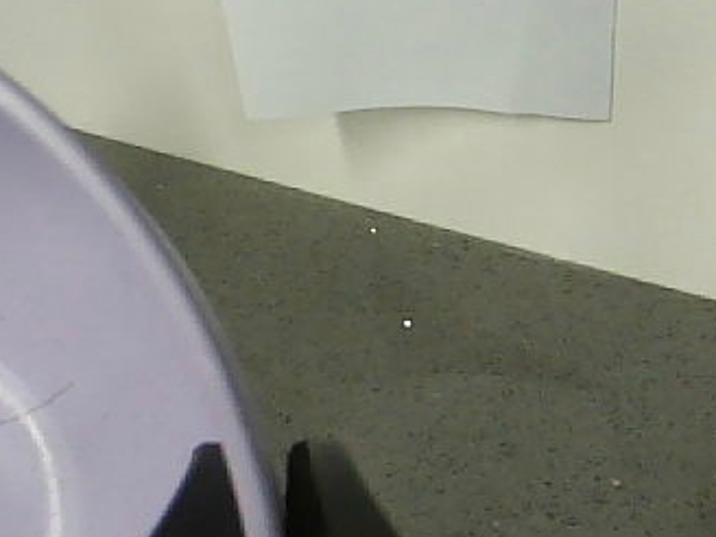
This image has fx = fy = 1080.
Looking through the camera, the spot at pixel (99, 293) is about 145 millimetres away.
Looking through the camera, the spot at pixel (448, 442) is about 591 millimetres away.
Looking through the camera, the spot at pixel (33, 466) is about 160 millimetres away.
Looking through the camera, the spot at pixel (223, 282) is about 715 millimetres away.
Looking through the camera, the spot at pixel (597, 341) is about 629 millimetres away.
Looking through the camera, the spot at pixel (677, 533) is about 532 millimetres away.
